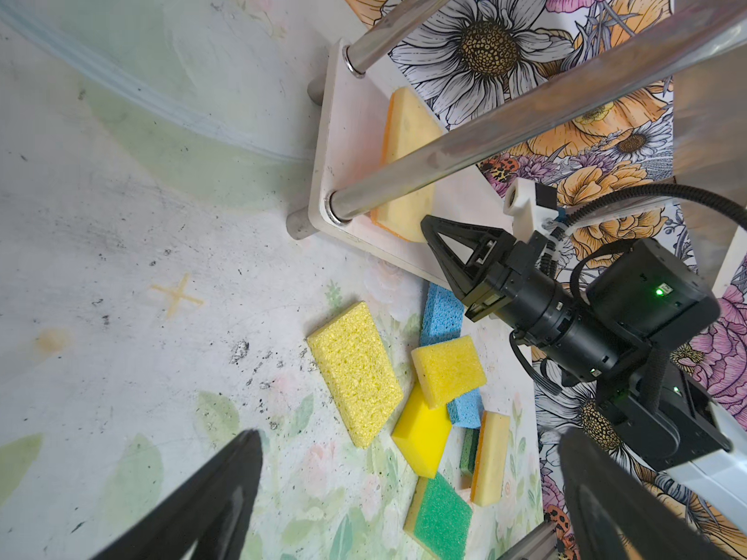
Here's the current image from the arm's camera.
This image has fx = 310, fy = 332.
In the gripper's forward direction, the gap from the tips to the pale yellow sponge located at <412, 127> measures 10 in.
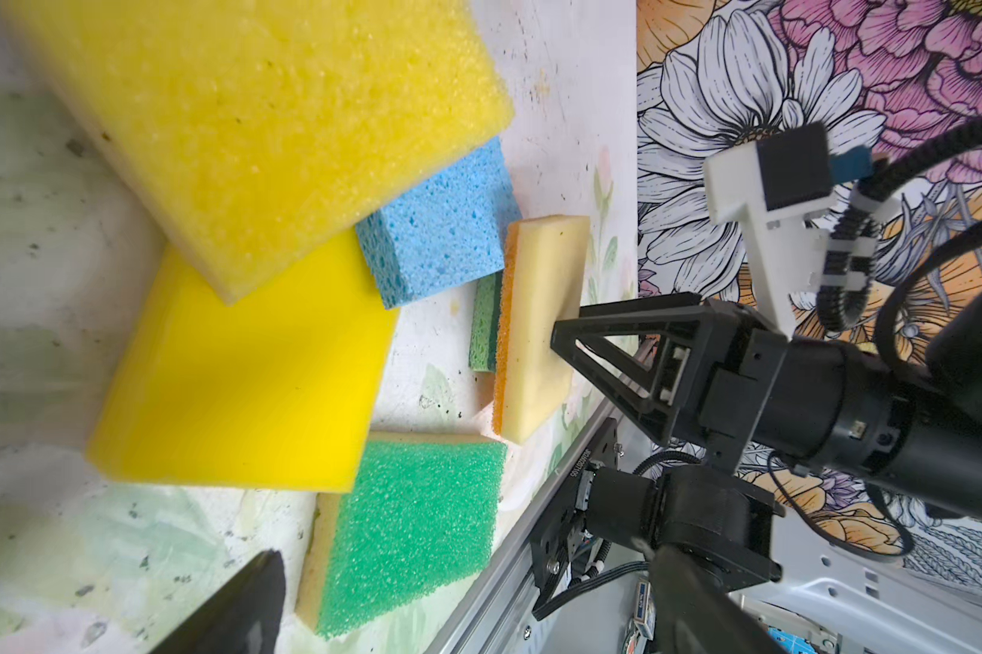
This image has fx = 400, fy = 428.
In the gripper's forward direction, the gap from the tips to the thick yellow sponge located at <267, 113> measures 2 in.
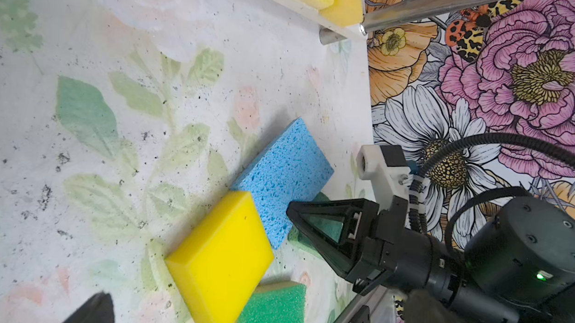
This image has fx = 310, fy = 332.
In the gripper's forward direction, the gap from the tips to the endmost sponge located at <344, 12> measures 12 in.
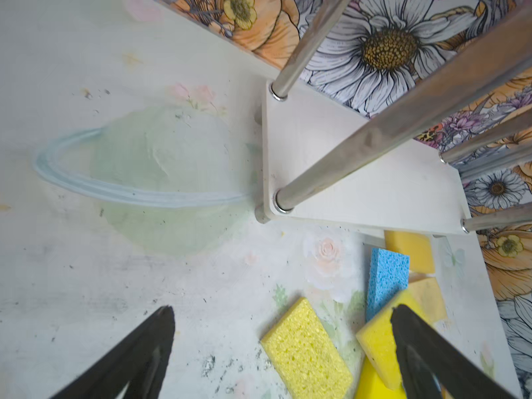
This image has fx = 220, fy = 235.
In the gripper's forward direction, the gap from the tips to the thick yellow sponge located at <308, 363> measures 4 in.
